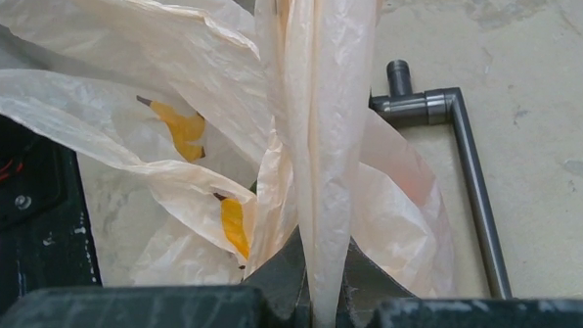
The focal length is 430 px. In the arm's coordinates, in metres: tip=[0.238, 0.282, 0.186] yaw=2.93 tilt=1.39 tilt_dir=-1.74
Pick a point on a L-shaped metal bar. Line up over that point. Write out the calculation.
L-shaped metal bar: pixel (409, 110)
Going straight down, the gripper lands at: (378, 326)
Offset right in the picture: about 0.038 m
Offset up in the picture: about 0.158 m
Picture right, in the arm's axes = (cos(yaw), sin(yaw)) = (cos(2.93), sin(2.93)) = (-0.978, 0.210)
Picture up, in the arm's axes = (-sin(yaw), cos(yaw)) = (-0.210, -0.978)
Move = offset right * picture right + offset up * picture up = 0.038 * (-0.978, 0.210) + 0.158 * (-0.210, -0.978) = (-0.070, -0.147) m
Target = tip + move = (0.238, 0.282) + (-0.070, -0.147) = (0.168, 0.135) m
Length of the move = sqrt((-0.070)^2 + (-0.147)^2) = 0.163 m
Already lined up (within 0.02 m)? 0.163 >= 0.02, so no
